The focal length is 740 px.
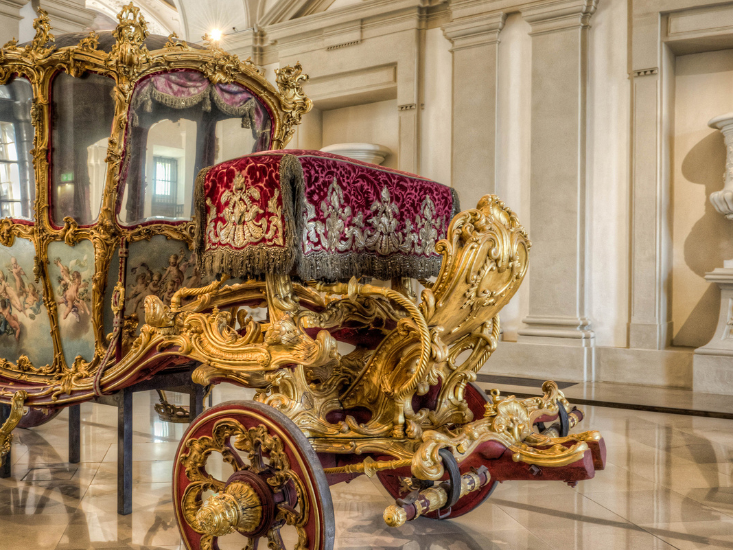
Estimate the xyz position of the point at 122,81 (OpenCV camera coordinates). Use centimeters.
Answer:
(-89, -70, 265)

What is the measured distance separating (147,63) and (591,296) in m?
5.62

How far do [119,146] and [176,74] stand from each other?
357mm

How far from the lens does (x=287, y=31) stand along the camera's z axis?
9354 millimetres

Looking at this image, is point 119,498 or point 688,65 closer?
point 119,498

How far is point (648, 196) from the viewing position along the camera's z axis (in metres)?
7.13

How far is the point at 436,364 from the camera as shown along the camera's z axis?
7.41ft

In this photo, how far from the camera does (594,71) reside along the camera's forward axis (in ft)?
24.5

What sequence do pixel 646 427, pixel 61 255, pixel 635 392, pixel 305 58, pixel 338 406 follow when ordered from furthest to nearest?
pixel 305 58, pixel 635 392, pixel 646 427, pixel 61 255, pixel 338 406

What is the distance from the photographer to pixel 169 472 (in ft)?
11.6

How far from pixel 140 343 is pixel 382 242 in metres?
0.94

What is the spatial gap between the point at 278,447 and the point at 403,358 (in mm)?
599

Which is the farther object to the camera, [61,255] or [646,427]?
[646,427]

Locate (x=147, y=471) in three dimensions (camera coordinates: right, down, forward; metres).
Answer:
(-1.09, 0.97, 3.54)

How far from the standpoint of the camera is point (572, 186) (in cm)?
733

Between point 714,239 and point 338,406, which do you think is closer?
point 338,406

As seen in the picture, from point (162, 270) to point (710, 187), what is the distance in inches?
233

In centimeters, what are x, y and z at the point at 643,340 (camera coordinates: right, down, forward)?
(254, 61, 704)

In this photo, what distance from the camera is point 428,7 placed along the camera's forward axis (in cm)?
842

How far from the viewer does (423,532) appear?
2749 mm

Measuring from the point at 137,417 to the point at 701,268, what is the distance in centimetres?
527

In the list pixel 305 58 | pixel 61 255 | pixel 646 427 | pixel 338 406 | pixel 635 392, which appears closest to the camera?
pixel 338 406

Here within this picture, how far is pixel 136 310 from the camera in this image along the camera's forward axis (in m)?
2.85
